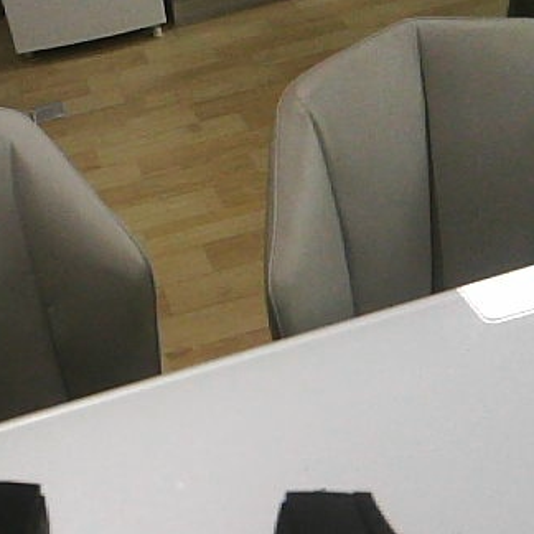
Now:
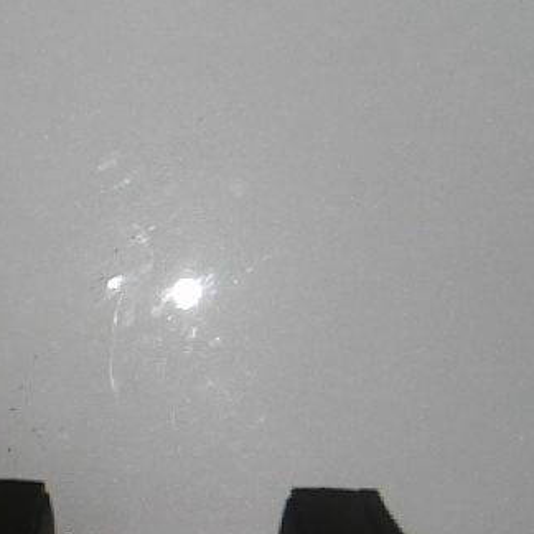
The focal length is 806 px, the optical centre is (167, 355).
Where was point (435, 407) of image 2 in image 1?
out of view
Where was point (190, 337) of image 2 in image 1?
out of view
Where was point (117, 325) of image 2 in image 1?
out of view
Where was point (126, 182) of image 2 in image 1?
out of view
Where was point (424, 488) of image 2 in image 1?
out of view
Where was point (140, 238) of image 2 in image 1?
out of view
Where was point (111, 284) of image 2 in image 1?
out of view
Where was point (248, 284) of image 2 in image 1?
out of view
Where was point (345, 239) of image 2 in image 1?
out of view
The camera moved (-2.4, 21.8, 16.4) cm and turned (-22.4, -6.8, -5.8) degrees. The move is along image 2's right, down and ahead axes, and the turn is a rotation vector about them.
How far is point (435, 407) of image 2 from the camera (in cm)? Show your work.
Same point in image 1: out of view, so can't triangulate
Depth by eye: about 36.2 cm
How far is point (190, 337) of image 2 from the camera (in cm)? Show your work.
Same point in image 1: out of view, so can't triangulate
Depth by eye: about 39.7 cm
